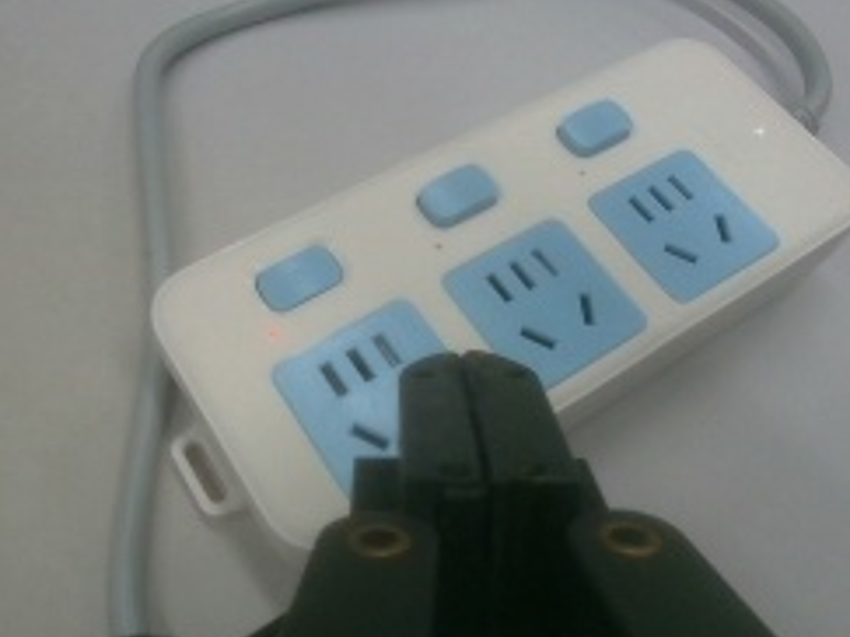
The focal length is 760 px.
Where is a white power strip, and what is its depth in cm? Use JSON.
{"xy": [571, 239], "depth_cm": 17.4}
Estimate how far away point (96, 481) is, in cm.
17.3
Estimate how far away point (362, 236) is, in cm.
17.2
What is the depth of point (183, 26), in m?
0.23
